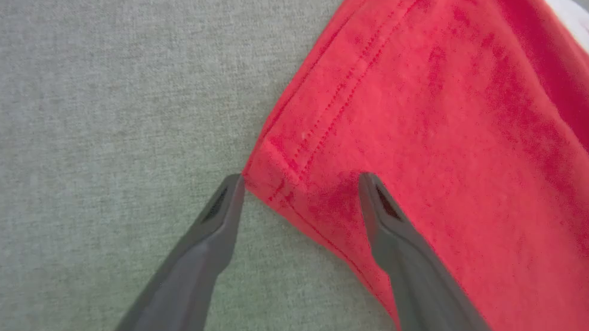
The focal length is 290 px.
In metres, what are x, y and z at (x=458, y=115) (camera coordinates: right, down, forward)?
(0.077, -0.024, 0.138)

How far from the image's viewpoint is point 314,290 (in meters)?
0.120

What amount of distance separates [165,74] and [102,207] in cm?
6.1

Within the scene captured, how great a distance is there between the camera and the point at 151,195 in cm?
11.9

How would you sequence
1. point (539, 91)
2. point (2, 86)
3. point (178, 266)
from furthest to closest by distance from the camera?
1. point (539, 91)
2. point (2, 86)
3. point (178, 266)

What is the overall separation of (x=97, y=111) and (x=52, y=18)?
0.161ft

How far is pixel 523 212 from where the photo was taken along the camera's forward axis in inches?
5.35

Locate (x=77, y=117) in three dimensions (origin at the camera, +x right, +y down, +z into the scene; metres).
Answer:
(-0.091, -0.020, 0.120)

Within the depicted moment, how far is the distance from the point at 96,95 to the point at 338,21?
0.110 metres

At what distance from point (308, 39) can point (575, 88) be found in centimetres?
13.4

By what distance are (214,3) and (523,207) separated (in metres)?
0.171

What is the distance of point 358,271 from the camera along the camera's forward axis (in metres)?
0.121

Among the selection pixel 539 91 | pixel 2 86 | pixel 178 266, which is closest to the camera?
pixel 178 266

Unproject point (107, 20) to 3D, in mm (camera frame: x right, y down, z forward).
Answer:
(-83, -64, 125)

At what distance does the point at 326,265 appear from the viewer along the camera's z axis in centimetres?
12.2

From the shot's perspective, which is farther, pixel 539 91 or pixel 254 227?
pixel 539 91

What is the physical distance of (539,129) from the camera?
5.50 inches

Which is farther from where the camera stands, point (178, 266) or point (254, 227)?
point (254, 227)

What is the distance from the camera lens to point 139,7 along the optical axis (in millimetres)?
127

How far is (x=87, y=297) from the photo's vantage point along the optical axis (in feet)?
0.373

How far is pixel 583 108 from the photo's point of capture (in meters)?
0.141

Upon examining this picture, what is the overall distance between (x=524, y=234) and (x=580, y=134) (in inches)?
2.35
